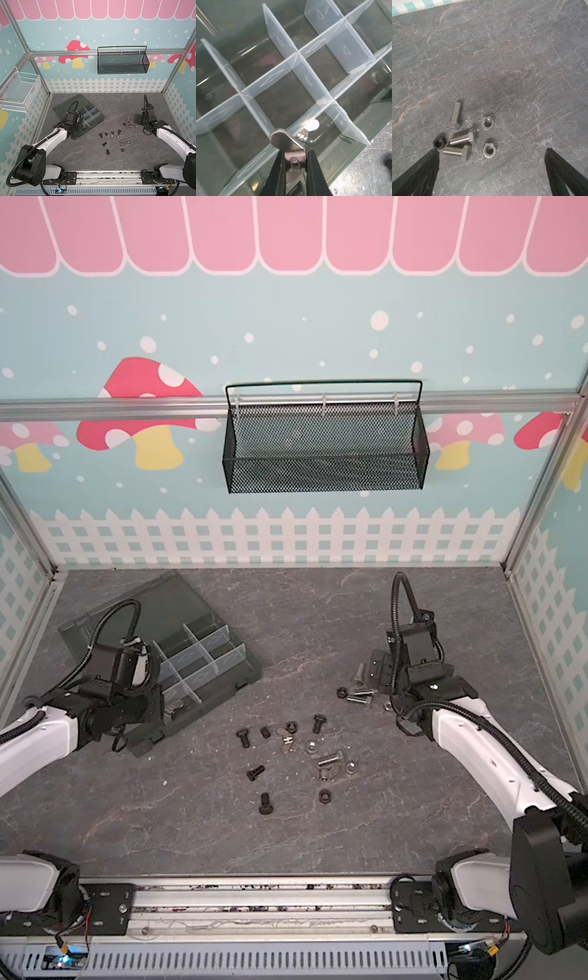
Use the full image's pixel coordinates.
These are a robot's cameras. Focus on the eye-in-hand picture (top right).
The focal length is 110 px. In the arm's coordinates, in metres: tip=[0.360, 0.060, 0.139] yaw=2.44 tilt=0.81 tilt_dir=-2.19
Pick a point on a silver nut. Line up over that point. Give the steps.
Silver nut: at (489, 150)
Where the gripper would land: (496, 144)
Error right in the picture ≈ -0.015 m
Error up in the picture ≈ -0.010 m
Picture right, in the arm's axes = (cos(yaw), sin(yaw)) = (cos(2.44), sin(2.44)) = (-0.764, 0.645)
Picture up, in the arm's axes = (-sin(yaw), cos(yaw)) = (-0.645, -0.764)
Move = error right * picture right + error up * picture up = -0.015 * (-0.764, 0.645) + (-0.010) * (-0.645, -0.764) = (0.018, -0.002) m
Goal = tip + move = (0.360, 0.060) + (0.018, -0.002) = (0.378, 0.058) m
Distance to move = sqrt(0.018^2 + (-0.002)^2) = 0.018 m
Lined up to begin with (within 0.02 m)? 0.018 < 0.02, so yes
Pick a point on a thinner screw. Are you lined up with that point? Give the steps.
Thinner screw: at (454, 115)
Where the gripper would land: (496, 144)
Error right in the picture ≈ -0.084 m
Error up in the picture ≈ 0.052 m
Picture right, in the arm's axes = (cos(yaw), sin(yaw)) = (cos(2.44), sin(2.44)) = (-0.764, 0.645)
Picture up, in the arm's axes = (-sin(yaw), cos(yaw)) = (-0.645, -0.764)
Move = error right * picture right + error up * picture up = -0.084 * (-0.764, 0.645) + 0.052 * (-0.645, -0.764) = (0.031, -0.094) m
Goal = tip + move = (0.360, 0.060) + (0.031, -0.094) = (0.391, -0.034) m
Distance to move = sqrt(0.031^2 + (-0.094)^2) = 0.099 m
Lined up (within 0.02 m)? 0.099 >= 0.02, so no
